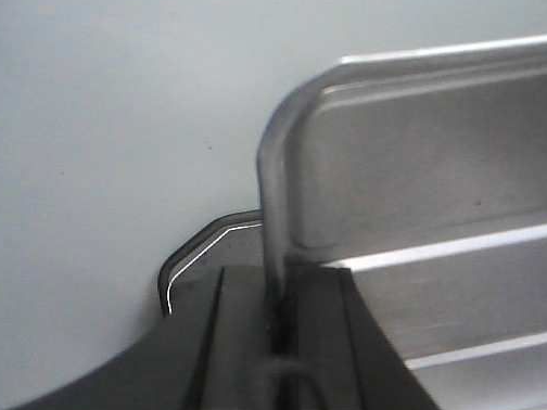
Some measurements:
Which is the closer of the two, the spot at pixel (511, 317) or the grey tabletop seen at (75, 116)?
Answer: The spot at pixel (511, 317)
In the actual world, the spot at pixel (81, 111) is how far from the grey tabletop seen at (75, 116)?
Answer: Around 0.6 inches
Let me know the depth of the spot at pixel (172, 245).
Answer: Around 40.1 inches
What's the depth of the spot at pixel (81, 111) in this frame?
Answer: Around 35.8 inches
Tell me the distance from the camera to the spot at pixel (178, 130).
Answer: Around 37.7 inches
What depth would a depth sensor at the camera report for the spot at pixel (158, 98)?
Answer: Around 36.9 inches
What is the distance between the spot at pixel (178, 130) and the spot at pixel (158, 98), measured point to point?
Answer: Around 2.6 inches
